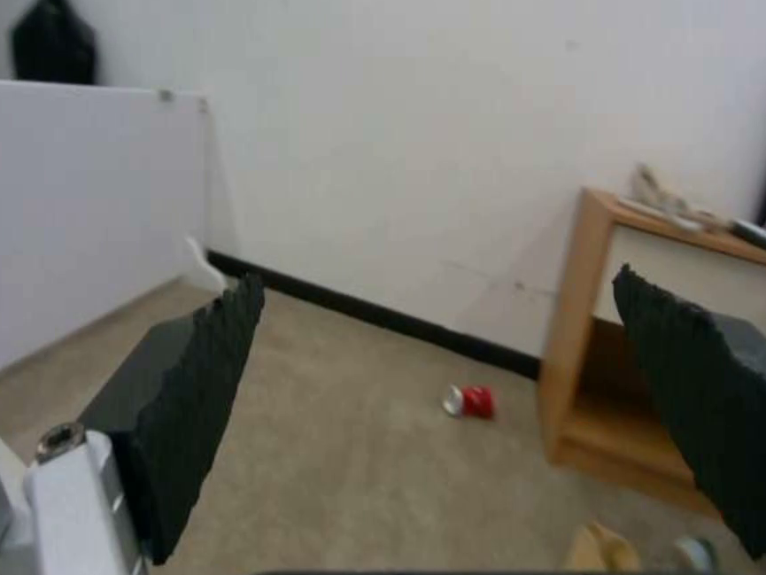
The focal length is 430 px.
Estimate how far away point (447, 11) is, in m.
1.093
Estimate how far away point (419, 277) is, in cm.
126.3
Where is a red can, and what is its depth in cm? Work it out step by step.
Pixel: (472, 400)
Opposite edges: (443, 401), (492, 402)
Size in pixels = sqrt((492 - 443)^2 + (402 - 401)^2) = 49 px
True size ≈ 12.0 cm
Depth = focal length * true size / size in pixels = 430 * 12.0 / 49 = 105.3 cm
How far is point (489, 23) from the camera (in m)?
1.079
